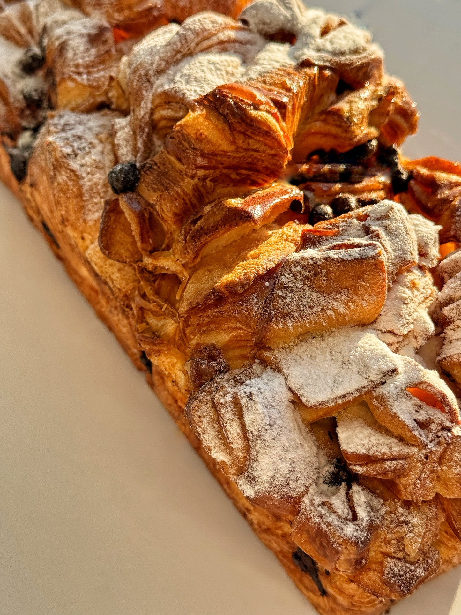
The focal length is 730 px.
the sugar-dusted pastry flap at column 326, row 289 max extent = 37 millimeters
the sugar-dusted pastry flap at column 326, row 289 depth from viewpoint = 195 millimeters
